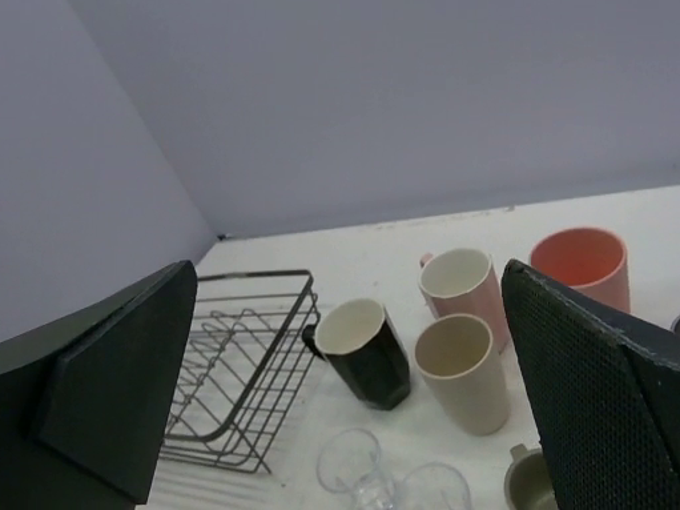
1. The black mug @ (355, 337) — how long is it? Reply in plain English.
At its longest, the black mug @ (355, 337) measures roughly 12.5 cm.
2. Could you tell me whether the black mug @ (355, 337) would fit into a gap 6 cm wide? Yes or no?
no
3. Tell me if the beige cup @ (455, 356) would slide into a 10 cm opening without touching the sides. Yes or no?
yes
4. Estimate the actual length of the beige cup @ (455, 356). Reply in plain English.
The real-world length of the beige cup @ (455, 356) comes to approximately 11.8 cm.
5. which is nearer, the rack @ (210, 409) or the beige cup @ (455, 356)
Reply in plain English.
In this photo, of the rack @ (210, 409) and the beige cup @ (455, 356), the one closer to the camera is the beige cup.
